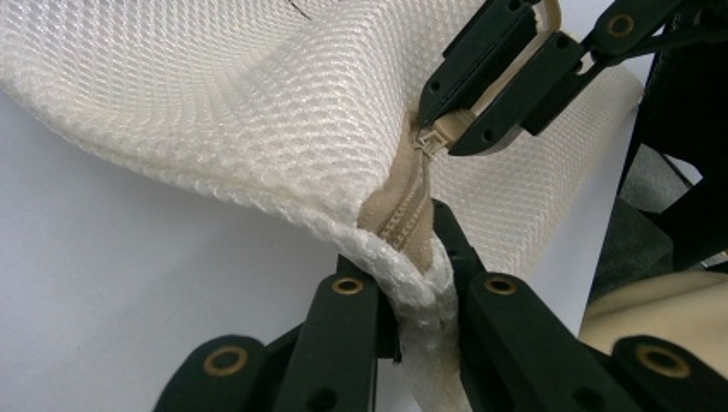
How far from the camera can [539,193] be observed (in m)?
0.163

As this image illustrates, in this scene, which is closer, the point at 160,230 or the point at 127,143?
the point at 127,143

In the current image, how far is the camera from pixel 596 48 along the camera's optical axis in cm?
9.0

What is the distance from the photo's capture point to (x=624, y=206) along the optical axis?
280 mm

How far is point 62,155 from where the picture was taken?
118 mm

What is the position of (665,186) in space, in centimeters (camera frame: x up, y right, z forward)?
(6.1, 92.0, 112.9)

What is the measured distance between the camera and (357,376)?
50 mm

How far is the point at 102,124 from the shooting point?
3.43 inches

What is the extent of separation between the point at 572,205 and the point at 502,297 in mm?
152

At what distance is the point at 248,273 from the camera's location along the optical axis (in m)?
0.120

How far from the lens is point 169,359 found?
0.101 metres

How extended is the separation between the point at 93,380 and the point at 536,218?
0.157 m

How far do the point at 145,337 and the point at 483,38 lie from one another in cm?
12.0

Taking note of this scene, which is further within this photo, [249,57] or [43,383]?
[249,57]

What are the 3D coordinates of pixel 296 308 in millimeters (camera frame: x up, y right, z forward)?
(-32, -22, 119)

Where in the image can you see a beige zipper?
(404, 210)

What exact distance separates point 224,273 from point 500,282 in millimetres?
86

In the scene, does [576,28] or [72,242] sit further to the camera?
[576,28]
